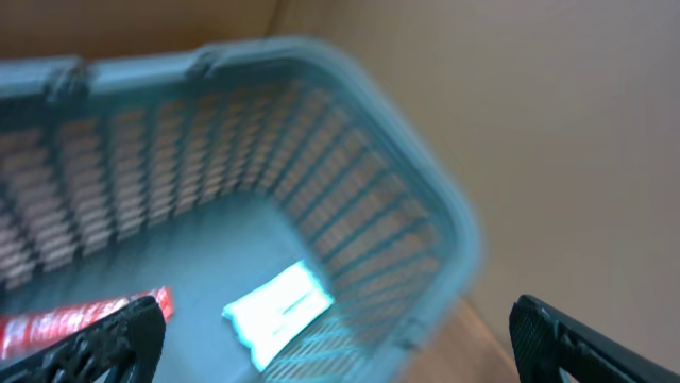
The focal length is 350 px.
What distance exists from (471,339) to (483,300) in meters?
0.081

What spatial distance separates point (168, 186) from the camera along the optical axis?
39.8 centimetres

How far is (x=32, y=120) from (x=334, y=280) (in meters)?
0.381

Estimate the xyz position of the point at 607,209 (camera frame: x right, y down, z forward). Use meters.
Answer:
(0.366, 0.023, 0.469)

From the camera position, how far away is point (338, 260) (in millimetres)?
488

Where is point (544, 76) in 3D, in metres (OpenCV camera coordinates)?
(0.272, -0.155, 0.457)

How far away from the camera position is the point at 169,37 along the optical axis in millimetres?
520

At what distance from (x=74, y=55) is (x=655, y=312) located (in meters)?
0.868

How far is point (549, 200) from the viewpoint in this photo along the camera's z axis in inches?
20.26

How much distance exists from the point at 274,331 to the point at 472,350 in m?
0.394

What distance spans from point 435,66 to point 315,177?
276 mm

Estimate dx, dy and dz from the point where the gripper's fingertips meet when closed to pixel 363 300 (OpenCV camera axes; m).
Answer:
(0.031, 0.107, 0.353)

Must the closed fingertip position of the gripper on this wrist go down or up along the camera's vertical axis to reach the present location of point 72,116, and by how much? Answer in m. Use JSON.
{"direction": "up", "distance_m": 0.089}

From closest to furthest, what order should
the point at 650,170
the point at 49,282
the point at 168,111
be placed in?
the point at 168,111, the point at 49,282, the point at 650,170

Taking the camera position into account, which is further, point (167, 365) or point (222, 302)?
point (222, 302)

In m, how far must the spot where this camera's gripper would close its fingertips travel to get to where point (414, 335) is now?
0.180

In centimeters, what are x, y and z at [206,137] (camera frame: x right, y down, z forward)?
(-14.6, -5.9, 37.5)

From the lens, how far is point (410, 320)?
0.264 meters

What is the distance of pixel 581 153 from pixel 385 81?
33.1 cm

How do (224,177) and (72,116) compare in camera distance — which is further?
(224,177)

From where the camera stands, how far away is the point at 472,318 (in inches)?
26.12

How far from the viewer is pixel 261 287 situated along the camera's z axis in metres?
0.465

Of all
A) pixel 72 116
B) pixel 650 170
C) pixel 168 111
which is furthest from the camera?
pixel 650 170

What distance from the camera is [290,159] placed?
0.482 metres

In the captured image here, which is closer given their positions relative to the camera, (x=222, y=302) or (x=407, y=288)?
(x=407, y=288)

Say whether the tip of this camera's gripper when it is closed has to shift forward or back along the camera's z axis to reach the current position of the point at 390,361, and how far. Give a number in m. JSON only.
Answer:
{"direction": "forward", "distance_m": 0.141}

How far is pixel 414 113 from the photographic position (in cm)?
61.2
